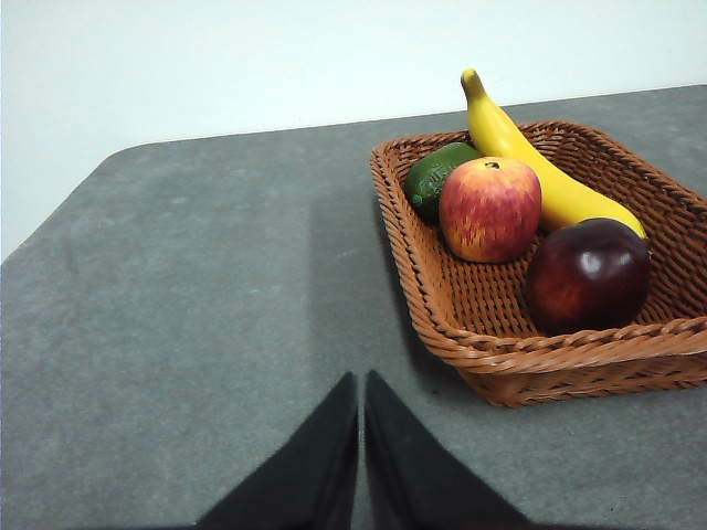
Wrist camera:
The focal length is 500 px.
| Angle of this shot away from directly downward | 58 deg |
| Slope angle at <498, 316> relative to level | 1 deg |
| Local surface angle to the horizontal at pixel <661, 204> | 66 deg |
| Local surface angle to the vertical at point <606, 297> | 13 deg |
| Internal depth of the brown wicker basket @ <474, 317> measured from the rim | 53mm |
